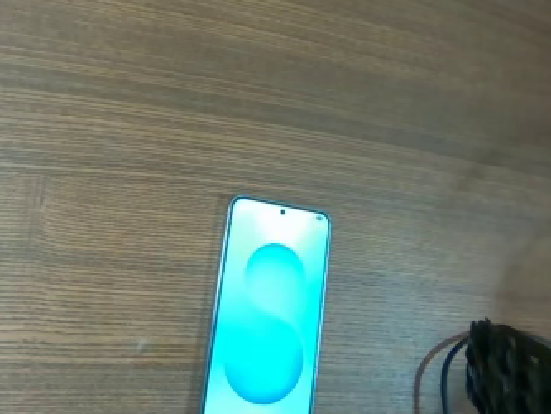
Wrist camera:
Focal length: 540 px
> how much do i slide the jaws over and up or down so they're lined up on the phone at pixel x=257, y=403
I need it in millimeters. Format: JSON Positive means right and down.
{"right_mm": 18, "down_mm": 196}
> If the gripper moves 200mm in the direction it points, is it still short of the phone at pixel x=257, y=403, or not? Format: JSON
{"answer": false}
